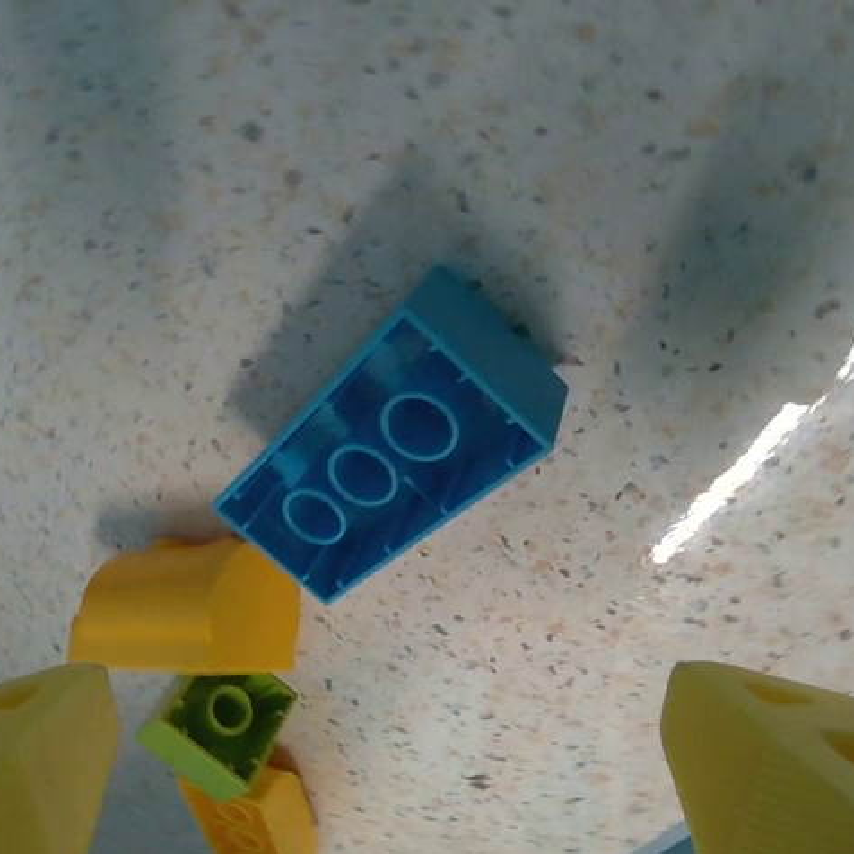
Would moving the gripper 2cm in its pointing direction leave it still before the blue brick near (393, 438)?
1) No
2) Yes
2
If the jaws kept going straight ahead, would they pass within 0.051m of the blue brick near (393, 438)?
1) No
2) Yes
2
